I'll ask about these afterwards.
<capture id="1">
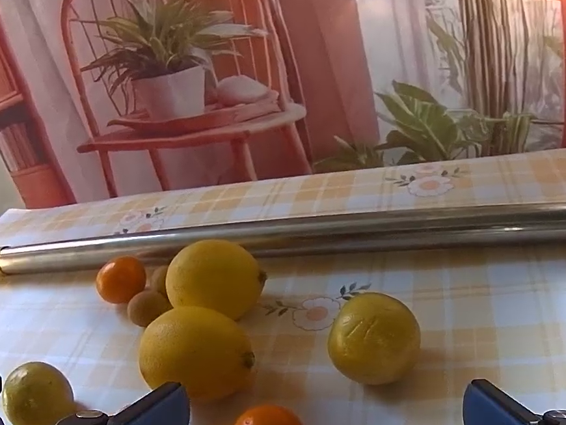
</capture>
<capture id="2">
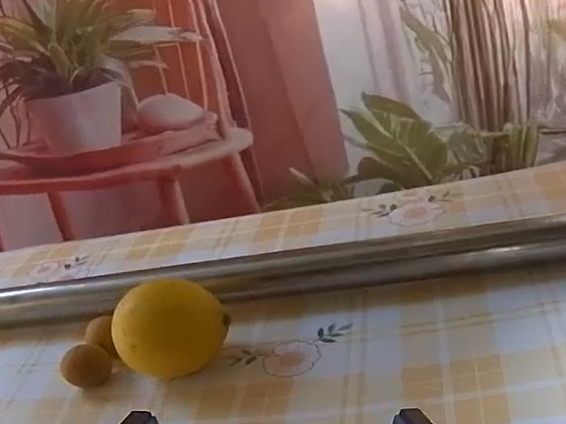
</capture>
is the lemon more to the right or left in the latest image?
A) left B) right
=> A
